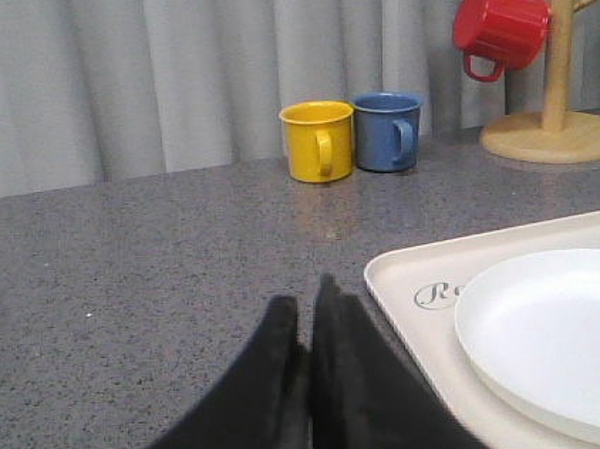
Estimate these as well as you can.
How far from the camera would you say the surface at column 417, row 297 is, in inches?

19.5 inches

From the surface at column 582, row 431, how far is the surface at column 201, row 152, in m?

0.544 metres

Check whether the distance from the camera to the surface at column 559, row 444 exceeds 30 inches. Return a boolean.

false

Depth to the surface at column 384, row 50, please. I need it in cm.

79.1 centimetres

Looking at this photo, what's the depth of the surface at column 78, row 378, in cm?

45.0 centimetres

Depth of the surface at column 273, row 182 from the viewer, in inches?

29.1 inches

